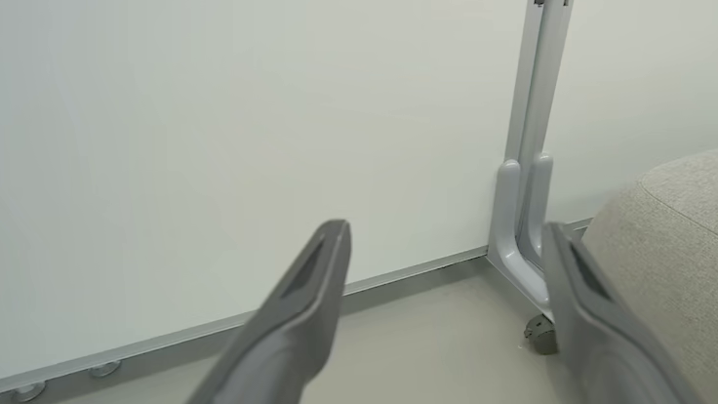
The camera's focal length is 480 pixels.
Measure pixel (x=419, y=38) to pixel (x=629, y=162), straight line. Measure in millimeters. About 519 millimetres.
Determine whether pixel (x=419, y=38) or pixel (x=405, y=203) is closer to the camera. Pixel (x=419, y=38).
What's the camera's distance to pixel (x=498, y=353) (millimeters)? About 685 millimetres.
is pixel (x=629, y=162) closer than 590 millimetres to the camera Nope.
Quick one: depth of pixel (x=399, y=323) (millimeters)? About 747 millimetres.
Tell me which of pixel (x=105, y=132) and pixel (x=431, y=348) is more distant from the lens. Pixel (x=431, y=348).
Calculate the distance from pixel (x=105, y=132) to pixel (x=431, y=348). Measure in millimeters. About 493 millimetres.
